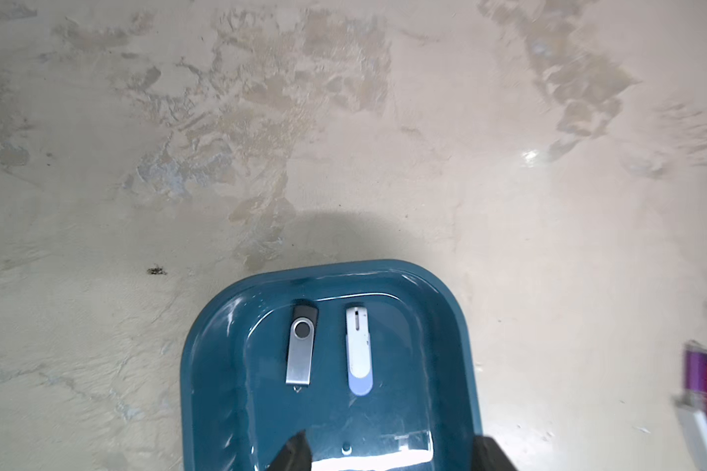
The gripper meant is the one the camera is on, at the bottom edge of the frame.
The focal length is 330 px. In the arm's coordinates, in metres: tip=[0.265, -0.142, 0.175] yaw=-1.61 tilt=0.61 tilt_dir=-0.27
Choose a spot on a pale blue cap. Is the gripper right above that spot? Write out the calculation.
Pale blue cap: pixel (360, 386)
Going straight down, the gripper lands at: (364, 366)
Gap right in the picture ≈ -0.002 m
Gap up in the picture ≈ -0.013 m
Picture right, in the arm's axes = (cos(yaw), sin(yaw)) = (cos(-1.61), sin(-1.61)) = (-0.039, -0.999)
Picture up, in the arm's axes = (-sin(yaw), cos(yaw)) = (0.999, -0.039)
Move = gap right × picture right + gap up × picture up = -0.002 × (-0.039, -0.999) + (-0.013) × (0.999, -0.039) = (-0.013, 0.003) m
Goal = tip + move = (0.265, -0.142) + (-0.013, 0.003) = (0.252, -0.139) m
Distance to move = √((-0.013)² + 0.003²) = 0.013 m
Lined up (within 0.02 m)? 0.013 < 0.02, so yes
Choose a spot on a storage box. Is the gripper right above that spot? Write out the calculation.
Storage box: pixel (201, 388)
Going straight down, the gripper lands at: (364, 366)
Gap right in the picture ≈ -0.094 m
Gap up in the picture ≈ -0.003 m
Picture right, in the arm's axes = (cos(yaw), sin(yaw)) = (cos(-1.61), sin(-1.61)) = (-0.039, -0.999)
Picture up, in the arm's axes = (-sin(yaw), cos(yaw)) = (0.999, -0.039)
Move = gap right × picture right + gap up × picture up = -0.094 × (-0.039, -0.999) + (-0.003) × (0.999, -0.039) = (0.001, 0.094) m
Goal = tip + move = (0.265, -0.142) + (0.001, 0.094) = (0.266, -0.048) m
Distance to move = √(0.001² + 0.094²) = 0.094 m
Lined up (within 0.02 m)? 0.094 ≥ 0.02, so no
